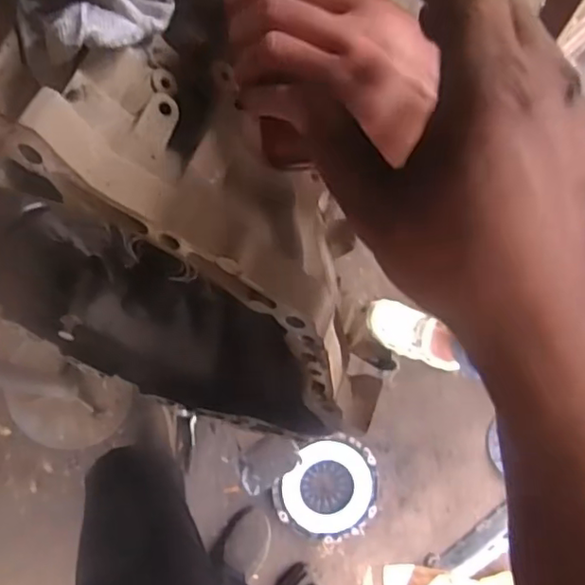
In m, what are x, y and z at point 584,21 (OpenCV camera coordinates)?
(0.547, -0.493, 1.304)

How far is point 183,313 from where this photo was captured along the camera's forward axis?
0.568 meters

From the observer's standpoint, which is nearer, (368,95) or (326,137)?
(326,137)

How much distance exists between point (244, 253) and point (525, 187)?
0.455 feet

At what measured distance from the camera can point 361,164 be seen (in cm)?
26.7

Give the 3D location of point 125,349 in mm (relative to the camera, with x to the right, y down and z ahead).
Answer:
(-164, 59, 570)

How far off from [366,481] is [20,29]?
119.1 centimetres

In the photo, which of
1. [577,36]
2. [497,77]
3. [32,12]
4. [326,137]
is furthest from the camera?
[577,36]

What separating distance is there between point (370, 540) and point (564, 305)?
1.281 meters

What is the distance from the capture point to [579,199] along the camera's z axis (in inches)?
9.60

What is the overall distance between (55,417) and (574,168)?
1.241m

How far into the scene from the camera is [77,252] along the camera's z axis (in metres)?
0.562

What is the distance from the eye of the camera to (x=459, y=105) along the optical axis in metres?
0.233

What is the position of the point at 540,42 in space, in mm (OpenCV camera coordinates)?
(88, -87, 246)

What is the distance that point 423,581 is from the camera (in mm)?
1365

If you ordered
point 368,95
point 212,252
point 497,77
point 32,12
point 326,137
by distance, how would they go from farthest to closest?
point 32,12
point 368,95
point 212,252
point 326,137
point 497,77

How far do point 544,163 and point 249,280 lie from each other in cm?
14.5

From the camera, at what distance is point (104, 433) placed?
1.316 metres

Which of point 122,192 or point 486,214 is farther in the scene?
point 122,192

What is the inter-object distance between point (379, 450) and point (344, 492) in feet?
0.439

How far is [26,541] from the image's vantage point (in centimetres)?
125.3

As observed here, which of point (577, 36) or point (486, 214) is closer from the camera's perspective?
point (486, 214)

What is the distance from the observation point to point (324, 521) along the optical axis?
4.416ft
